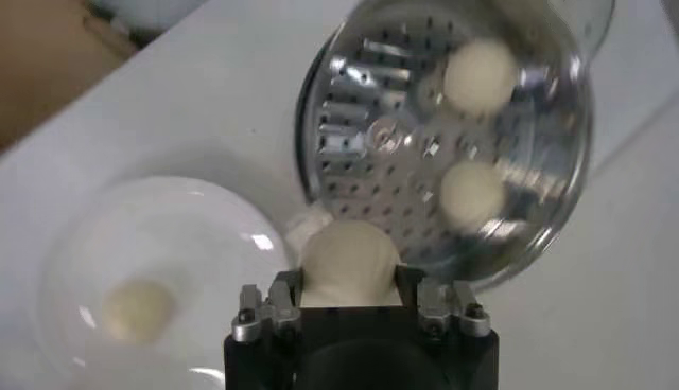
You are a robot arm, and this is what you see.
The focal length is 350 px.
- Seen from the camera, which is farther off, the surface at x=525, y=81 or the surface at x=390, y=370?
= surface at x=525, y=81
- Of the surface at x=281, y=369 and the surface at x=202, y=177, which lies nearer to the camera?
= surface at x=281, y=369
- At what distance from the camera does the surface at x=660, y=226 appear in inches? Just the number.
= 26.6
